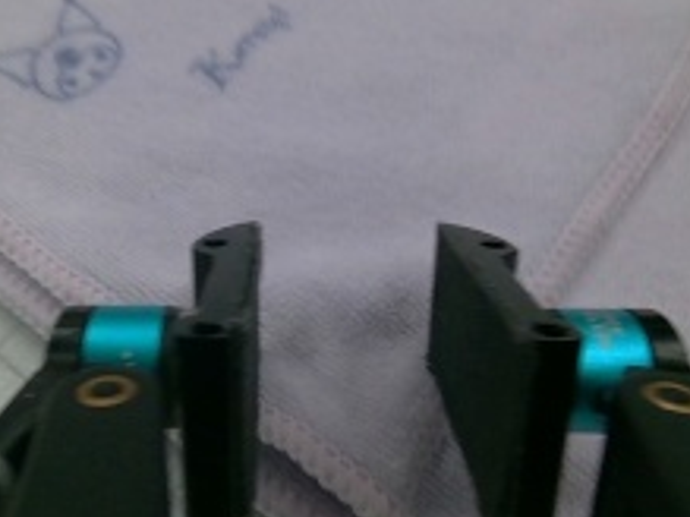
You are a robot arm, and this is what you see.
Ranking the surface at 64,427 and the surface at 502,149 by depth, the farther comes out as the surface at 502,149.
The surface at 493,427 is at a depth of 7.9 cm.
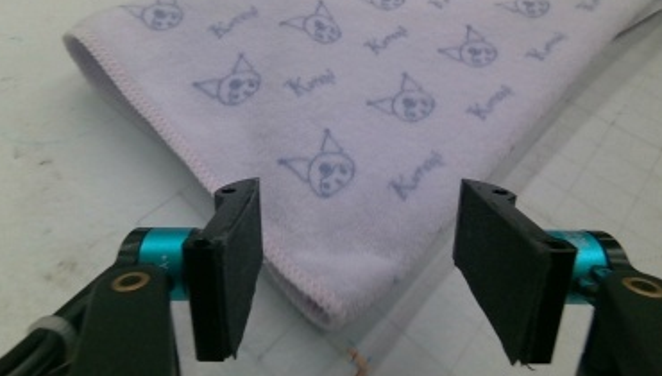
Ranking the surface at 517,205 and the surface at 317,217 by depth, the farther comes out as the surface at 517,205.
The surface at 81,13 is at a depth of 22.4 cm.
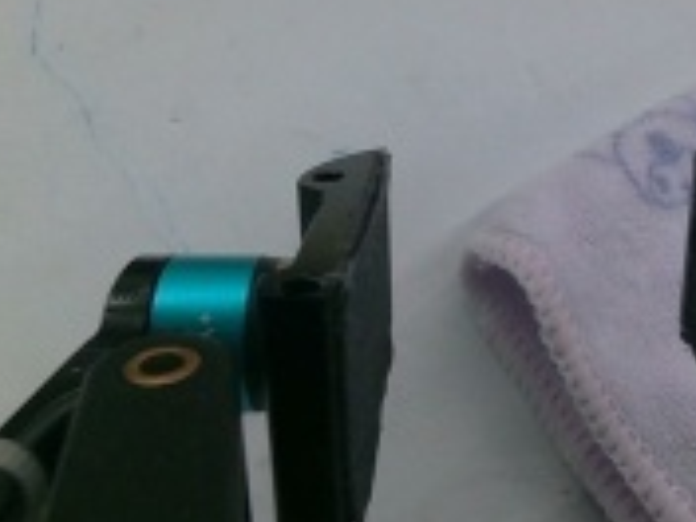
Ranking the surface at 215,282 and the surface at 476,397 by depth, the farther comes out as the surface at 476,397.
The surface at 231,448 is at a depth of 6.3 cm.
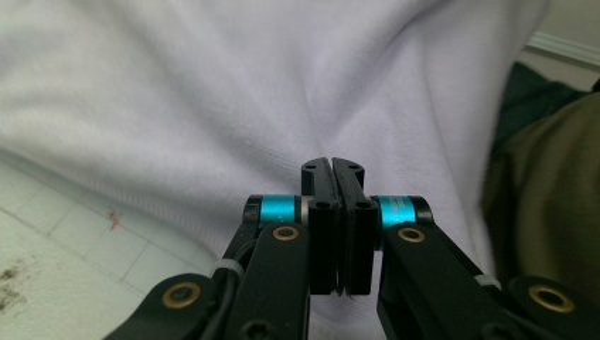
Ranking the surface at 212,166 and the surface at 286,41 by depth, the farther comes out as the surface at 286,41.
The surface at 126,184 is at a depth of 14.0 cm.
